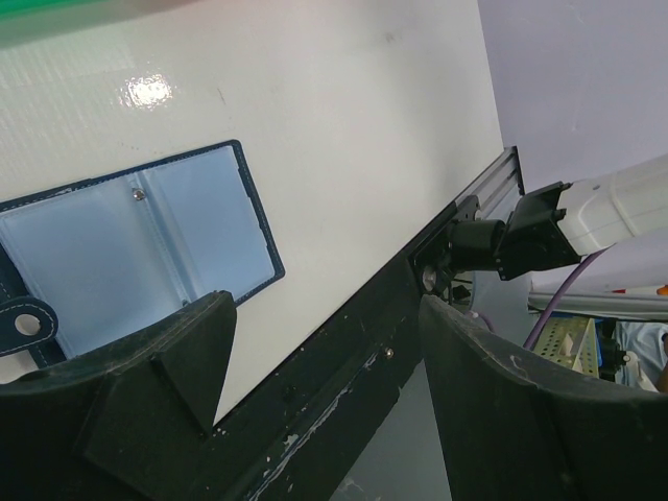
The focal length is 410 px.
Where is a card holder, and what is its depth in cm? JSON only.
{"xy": [121, 249], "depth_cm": 21.5}
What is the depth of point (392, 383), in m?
0.420
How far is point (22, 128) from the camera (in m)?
0.189
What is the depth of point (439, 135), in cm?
50.9
